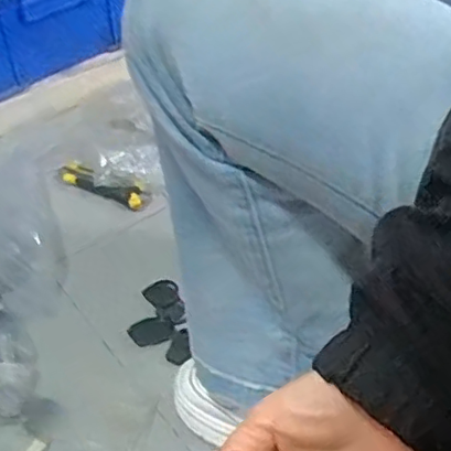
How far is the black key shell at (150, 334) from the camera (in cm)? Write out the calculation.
Edges: (131, 339), (172, 324)
Real size across the view: about 5.0 cm
Apparent size = sqrt((172 - 131)^2 + (339 - 324)^2) = 44 px
Focal length: about 660 px
Distance from the camera = focal length * real size / apparent size = 660 * 5.0 / 44 = 75.0 cm
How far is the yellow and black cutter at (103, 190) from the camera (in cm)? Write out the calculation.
Edges: (59, 168), (147, 204)
Real size across the view: about 12.5 cm
Apparent size = sqrt((147 - 59)^2 + (204 - 168)^2) = 95 px
Distance from the camera = focal length * real size / apparent size = 660 * 12.5 / 95 = 86.8 cm
